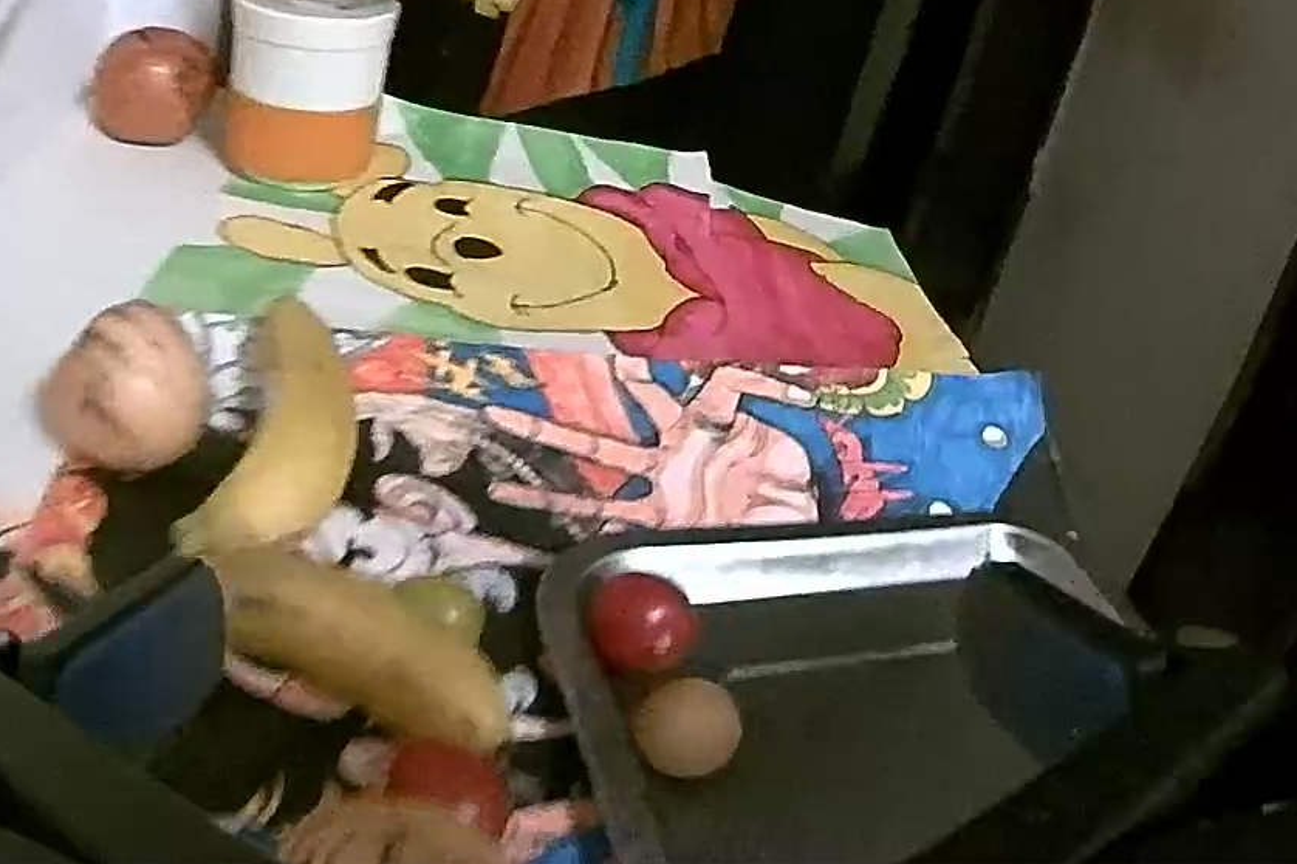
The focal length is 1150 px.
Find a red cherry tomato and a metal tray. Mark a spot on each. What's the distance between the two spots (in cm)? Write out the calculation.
Red cherry tomato: pixel (643, 626), depth ≈ 32.0 cm
Metal tray: pixel (831, 634), depth ≈ 35.5 cm
Difference across the image ≈ 6.5 cm
Depth difference = 35.5 − 32.0 = 3.5 cm
Total distance = √(difference across the image² + depth difference²) = √(6.5² + 3.5²) = 7.4 cm
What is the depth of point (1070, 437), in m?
1.493
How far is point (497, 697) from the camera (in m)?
0.278
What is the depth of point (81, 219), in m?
0.495
